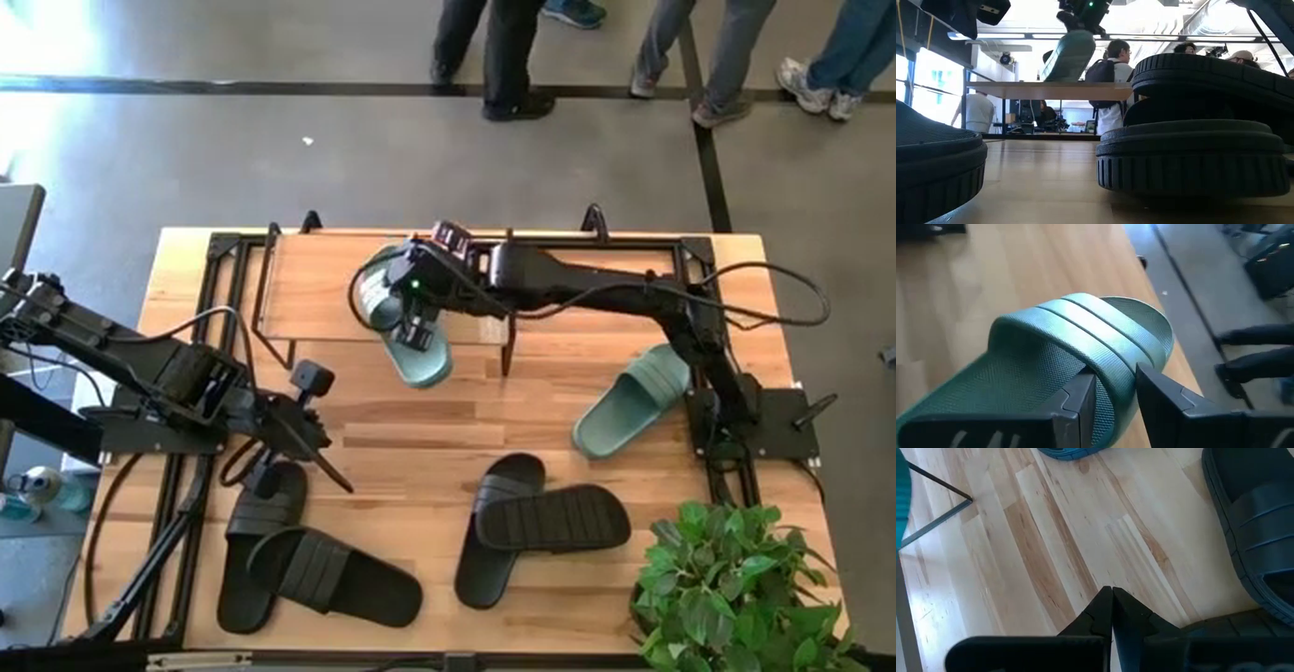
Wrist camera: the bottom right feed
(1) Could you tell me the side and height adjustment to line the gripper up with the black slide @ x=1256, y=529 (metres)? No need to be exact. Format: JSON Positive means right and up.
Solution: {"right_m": 0.13, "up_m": 0.02}
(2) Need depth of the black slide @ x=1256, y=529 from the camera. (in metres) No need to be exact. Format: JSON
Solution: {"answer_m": 0.17}
